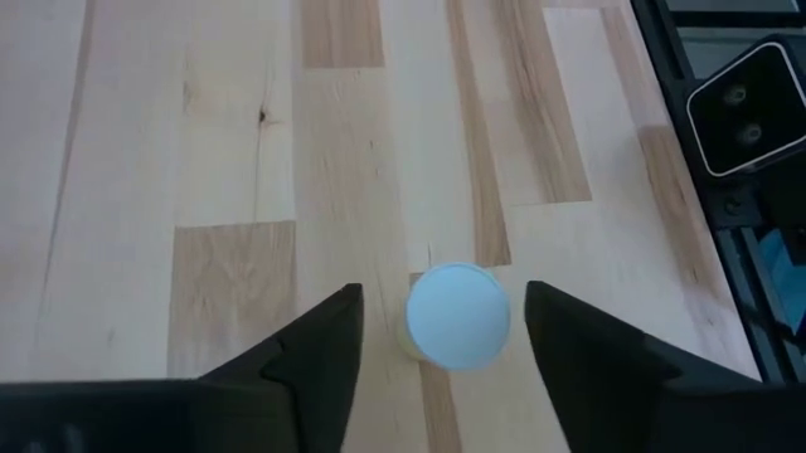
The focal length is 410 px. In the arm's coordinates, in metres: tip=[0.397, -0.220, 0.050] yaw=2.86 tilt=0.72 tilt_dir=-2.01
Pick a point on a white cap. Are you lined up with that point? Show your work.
White cap: pixel (460, 318)
Going straight down, the gripper lands at: (444, 302)
Offset right in the image ≈ 0.002 m
Offset up in the image ≈ -0.006 m
Image right, in the arm's axes = (cos(yaw), sin(yaw)) = (cos(2.86), sin(2.86)) = (-0.961, 0.278)
Image up, in the arm's axes = (-sin(yaw), cos(yaw)) = (-0.278, -0.961)
Move = offset right × image right + offset up × image up = 0.002 × (-0.961, 0.278) + (-0.006) × (-0.278, -0.961) = (0.000, 0.006) m
New position = tip + move = (0.397, -0.220) + (0.000, 0.006) = (0.397, -0.214) m
Distance to move = √(0.000² + 0.006²) = 0.006 m
Lined up (within 0.02 m)? 0.006 < 0.02, so yes
